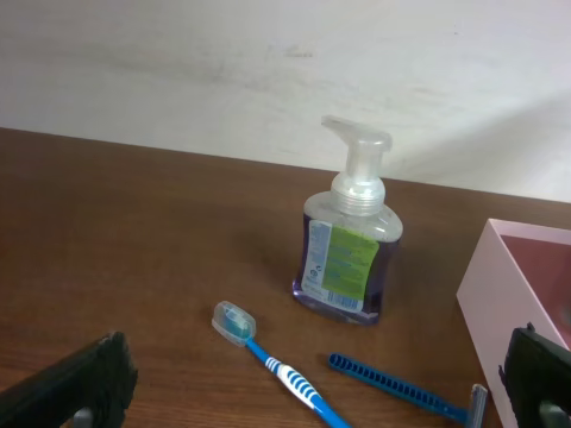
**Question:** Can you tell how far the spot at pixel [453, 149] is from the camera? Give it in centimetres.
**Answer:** 58.8

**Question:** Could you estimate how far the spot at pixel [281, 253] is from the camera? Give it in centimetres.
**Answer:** 41.9

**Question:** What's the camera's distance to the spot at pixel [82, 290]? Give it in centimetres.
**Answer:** 35.0

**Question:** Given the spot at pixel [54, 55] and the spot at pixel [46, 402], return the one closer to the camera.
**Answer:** spot at pixel [46, 402]

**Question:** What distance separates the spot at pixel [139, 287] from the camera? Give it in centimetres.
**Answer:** 35.9

